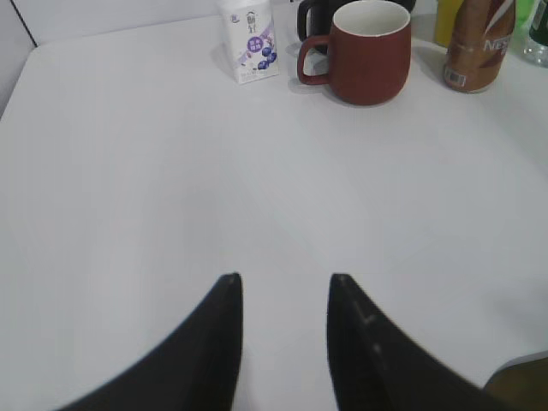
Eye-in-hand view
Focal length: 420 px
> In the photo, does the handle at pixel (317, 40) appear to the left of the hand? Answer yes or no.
No
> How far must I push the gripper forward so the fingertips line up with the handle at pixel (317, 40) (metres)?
0.369
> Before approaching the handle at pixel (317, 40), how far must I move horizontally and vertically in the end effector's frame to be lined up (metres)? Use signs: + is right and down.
0.040, -0.063
